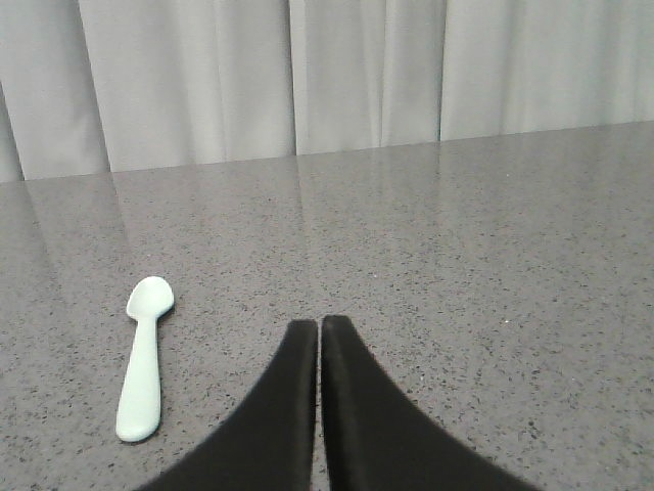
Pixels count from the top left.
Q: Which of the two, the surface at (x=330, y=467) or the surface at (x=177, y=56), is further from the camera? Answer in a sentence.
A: The surface at (x=177, y=56) is further away.
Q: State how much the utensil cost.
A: Can't tell from the photo.
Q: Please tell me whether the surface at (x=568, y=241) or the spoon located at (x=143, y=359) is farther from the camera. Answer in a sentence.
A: It's the surface at (x=568, y=241).
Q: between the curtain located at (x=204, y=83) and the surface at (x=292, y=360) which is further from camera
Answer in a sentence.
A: The curtain located at (x=204, y=83) is the farther one.
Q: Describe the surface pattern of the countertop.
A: It is finely speckled with small dark and light flecks on a grey-brown base.
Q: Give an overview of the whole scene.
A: A pale mint-green spoon lies on the left side of a speckled grey-brown surface that is otherwise mostly empty. A whitish, vertically folded backdrop runs along the back, and a dark, blurred shape rises from the bottom edge in the foreground.
